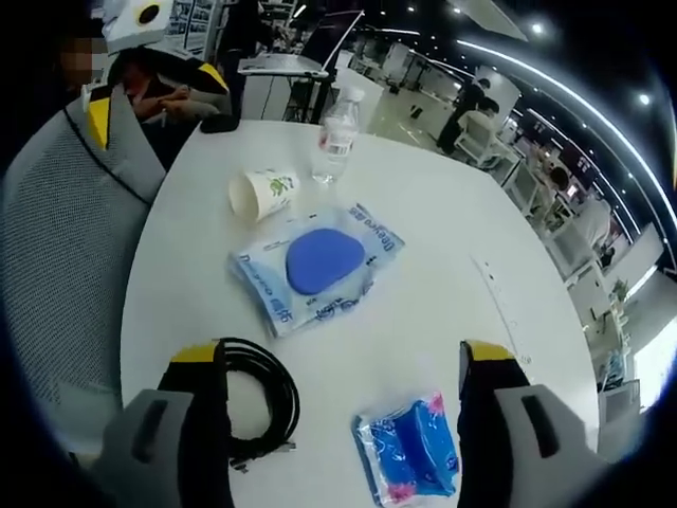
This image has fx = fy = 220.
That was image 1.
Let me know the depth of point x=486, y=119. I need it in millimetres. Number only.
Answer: 1932
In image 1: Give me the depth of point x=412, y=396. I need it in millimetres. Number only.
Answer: 205
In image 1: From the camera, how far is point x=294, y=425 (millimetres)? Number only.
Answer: 146
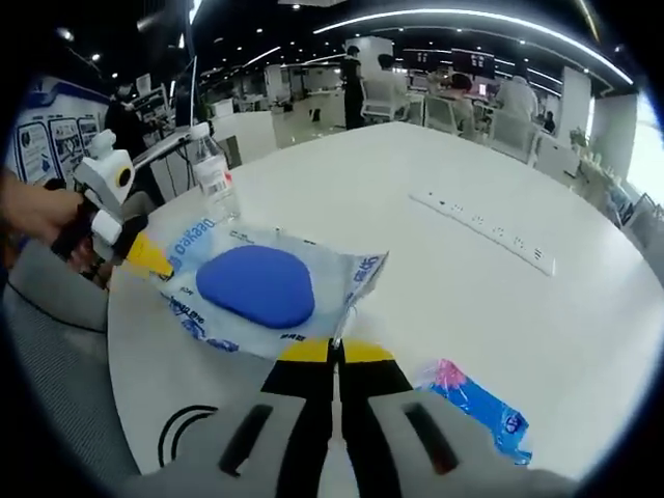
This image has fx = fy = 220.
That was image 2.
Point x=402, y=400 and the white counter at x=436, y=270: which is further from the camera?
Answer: white counter at x=436, y=270
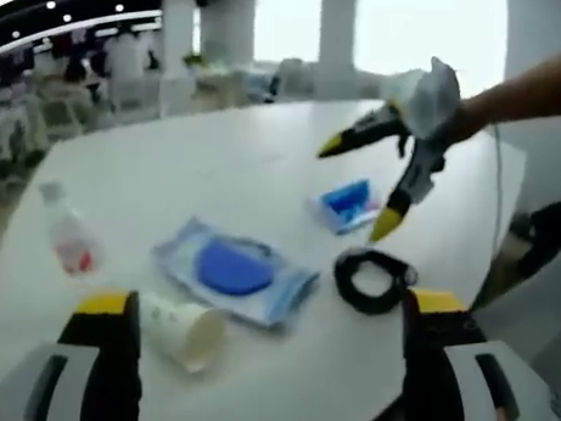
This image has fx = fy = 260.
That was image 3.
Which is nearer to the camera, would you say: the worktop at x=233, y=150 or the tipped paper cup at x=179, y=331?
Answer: tipped paper cup
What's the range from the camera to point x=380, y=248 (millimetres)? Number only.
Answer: 402
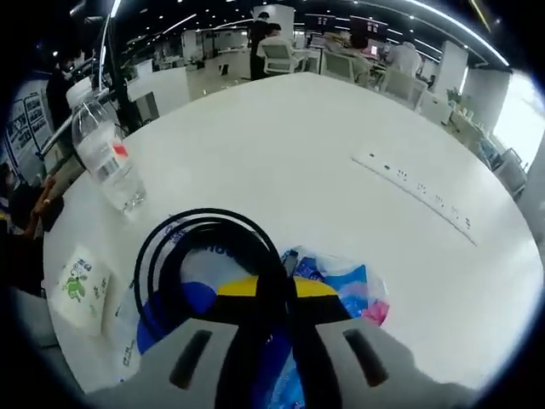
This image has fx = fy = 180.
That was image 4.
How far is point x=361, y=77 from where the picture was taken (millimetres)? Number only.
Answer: 1443
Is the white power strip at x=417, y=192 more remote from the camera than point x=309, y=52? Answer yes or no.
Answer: no
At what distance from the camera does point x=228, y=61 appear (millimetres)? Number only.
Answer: 3471
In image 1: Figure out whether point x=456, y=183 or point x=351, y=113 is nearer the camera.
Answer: point x=351, y=113
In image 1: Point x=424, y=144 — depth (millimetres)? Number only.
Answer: 3226
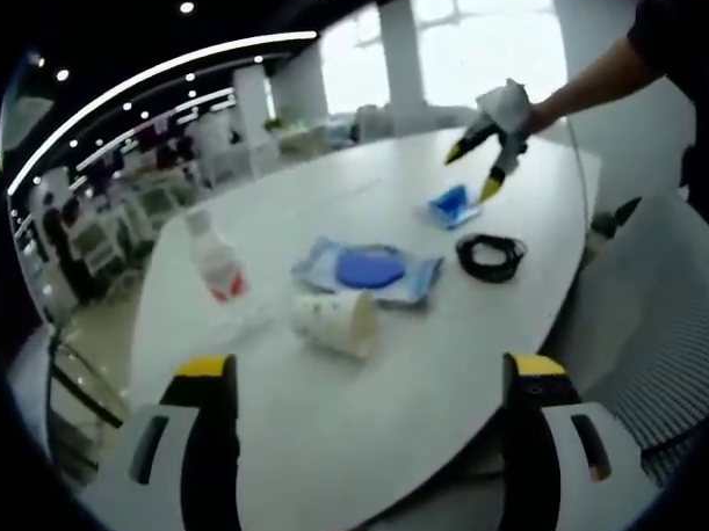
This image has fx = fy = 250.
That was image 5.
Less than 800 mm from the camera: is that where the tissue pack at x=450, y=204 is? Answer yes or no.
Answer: yes
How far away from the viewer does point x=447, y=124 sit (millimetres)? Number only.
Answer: 2436
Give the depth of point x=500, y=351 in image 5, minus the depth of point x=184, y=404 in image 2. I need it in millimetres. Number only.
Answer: 91
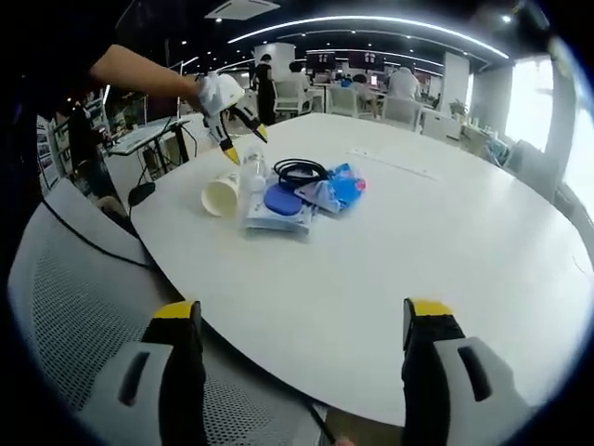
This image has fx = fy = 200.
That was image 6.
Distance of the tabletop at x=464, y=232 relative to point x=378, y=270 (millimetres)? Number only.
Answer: 235
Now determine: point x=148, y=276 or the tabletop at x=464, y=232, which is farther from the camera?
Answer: tabletop at x=464, y=232
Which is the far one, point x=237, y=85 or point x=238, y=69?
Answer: point x=238, y=69
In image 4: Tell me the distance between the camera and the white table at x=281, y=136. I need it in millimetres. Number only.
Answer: 286
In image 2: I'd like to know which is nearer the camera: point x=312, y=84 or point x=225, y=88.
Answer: point x=225, y=88
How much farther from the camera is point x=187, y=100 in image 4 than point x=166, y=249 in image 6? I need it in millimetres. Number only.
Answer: 1230
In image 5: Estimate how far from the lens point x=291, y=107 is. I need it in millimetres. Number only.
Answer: 4835
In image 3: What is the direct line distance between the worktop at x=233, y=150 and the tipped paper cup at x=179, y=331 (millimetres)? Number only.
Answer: 589
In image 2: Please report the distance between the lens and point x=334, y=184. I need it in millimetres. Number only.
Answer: 426
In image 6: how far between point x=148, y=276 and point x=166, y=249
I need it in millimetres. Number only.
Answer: 61
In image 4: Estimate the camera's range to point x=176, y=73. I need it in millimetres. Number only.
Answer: 1237
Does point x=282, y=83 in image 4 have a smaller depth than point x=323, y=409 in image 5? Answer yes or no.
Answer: no
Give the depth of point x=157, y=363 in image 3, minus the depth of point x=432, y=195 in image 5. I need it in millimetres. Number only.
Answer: -365
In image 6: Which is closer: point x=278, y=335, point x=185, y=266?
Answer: point x=278, y=335
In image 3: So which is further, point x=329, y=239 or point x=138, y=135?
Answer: point x=138, y=135
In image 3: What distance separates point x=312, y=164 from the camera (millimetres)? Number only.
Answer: 661
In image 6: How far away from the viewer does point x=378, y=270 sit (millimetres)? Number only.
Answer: 251
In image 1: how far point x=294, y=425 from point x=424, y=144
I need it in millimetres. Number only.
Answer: 3877
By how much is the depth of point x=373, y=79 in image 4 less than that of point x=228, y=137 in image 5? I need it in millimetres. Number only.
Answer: 617
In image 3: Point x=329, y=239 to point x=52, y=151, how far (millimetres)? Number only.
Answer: 1006
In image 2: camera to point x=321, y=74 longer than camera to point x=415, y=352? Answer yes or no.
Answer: yes
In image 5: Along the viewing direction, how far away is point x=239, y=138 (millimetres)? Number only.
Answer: 4687
